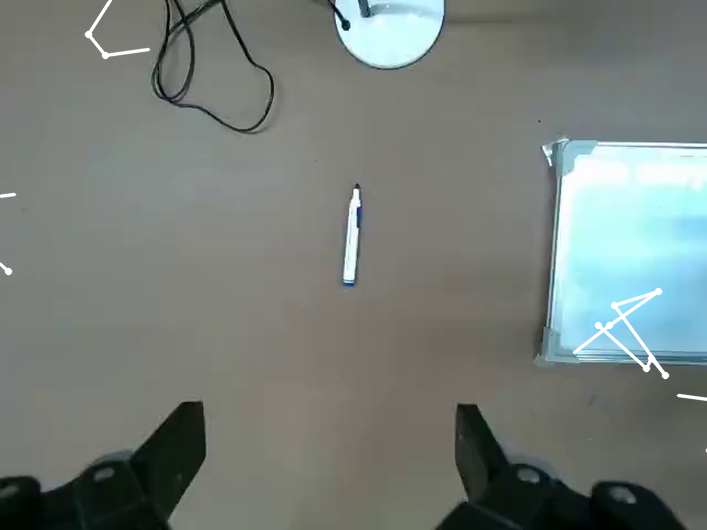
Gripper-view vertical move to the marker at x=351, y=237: Up
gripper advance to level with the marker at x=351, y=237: 43 cm
